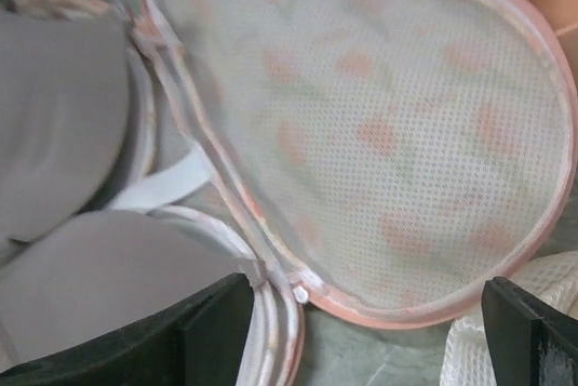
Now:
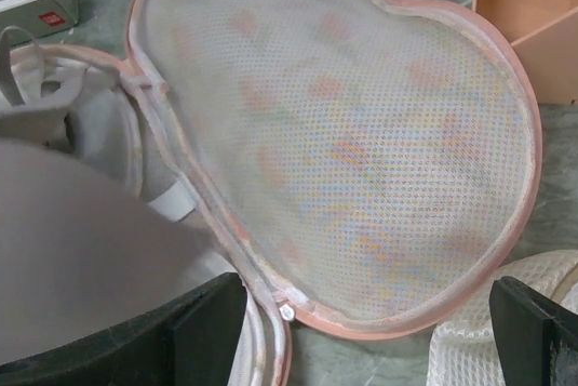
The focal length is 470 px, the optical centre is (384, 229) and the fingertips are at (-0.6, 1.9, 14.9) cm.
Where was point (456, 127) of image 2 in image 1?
[491, 116]
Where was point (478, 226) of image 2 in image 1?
[507, 222]
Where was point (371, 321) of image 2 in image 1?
[388, 310]
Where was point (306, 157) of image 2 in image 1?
[330, 136]
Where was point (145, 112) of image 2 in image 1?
[160, 76]
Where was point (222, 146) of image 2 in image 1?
[240, 118]
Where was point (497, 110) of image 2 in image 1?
[535, 102]
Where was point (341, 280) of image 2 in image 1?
[359, 266]
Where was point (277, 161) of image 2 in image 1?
[298, 138]
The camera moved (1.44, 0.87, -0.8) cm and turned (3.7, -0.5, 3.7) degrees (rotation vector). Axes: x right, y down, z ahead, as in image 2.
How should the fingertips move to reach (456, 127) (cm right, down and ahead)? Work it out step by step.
Same point in image 1: (491, 116)
Lens distortion: small
Without the rotation = (491, 116) rotated by (-3.7, 0.5, -3.7) degrees = (487, 141)
Shift in x = 487 - 456 = 31 px
Pixels from centre = 487 - 384 = 103 px
Depth = (focal length * move right - pixels from centre * move ahead) / shift = (470 * 1.44 - 103 * (-0.8)) / 31 = (676.8 - (-82.4)) / 31 = 759.2 / 31 = 24.5 cm
Right of the camera = (x - centre x) * depth / focal length = (456 - 384) * 24.5 / 470 = 3.8 cm
Down from the camera = (y - centre y) * depth / focal length = (127 - 229) * 24.5 / 470 = -5.3 cm
From the fingertips = (right, down, depth) - fingertips = (3.8, -5.3, 24.5) - (-0.6, 1.9, 14.9) = (4.4, -7.2, 9.6) cm
Would the fingertips close on that exact spot? no
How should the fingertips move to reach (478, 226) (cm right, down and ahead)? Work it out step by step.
Same point in image 1: (507, 222)
Lens distortion: small
Without the rotation = (507, 222) rotated by (-3.7, 0.5, -3.7) degrees = (512, 244)
Shift in x = 512 - 478 = 34 px
Pixels from centre = 512 - 384 = 128 px
Depth = (focal length * move right - pixels from centre * move ahead) / shift = (470 * 1.44 - 128 * (-0.8)) / 34 = (676.8 - (-102.4)) / 34 = 779.2 / 34 = 22.9 cm
Right of the camera = (x - centre x) * depth / focal length = (478 - 384) * 22.9 / 470 = 4.6 cm
Down from the camera = (y - centre y) * depth / focal length = (226 - 229) * 22.9 / 470 = -0.1 cm
From the fingertips = (right, down, depth) - fingertips = (4.6, -0.1, 22.9) - (-0.6, 1.9, 14.9) = (5.2, -2.0, 8.0) cm
Would the fingertips close on that exact spot? no
